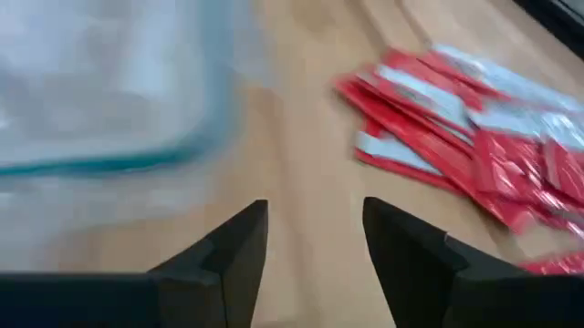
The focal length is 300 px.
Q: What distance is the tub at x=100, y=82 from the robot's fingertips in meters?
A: Something like 0.206 metres.
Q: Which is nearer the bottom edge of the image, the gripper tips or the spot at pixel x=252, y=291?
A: The spot at pixel x=252, y=291 is nearer the bottom of the image than the gripper tips.
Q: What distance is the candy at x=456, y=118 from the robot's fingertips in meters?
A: Something like 0.159 metres.
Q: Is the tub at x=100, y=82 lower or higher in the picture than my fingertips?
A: The tub at x=100, y=82 is higher in the picture.
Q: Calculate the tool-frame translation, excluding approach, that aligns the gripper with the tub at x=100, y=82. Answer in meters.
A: It's 0.153 metres to the left and 0.036 metres up in the gripper's frame.
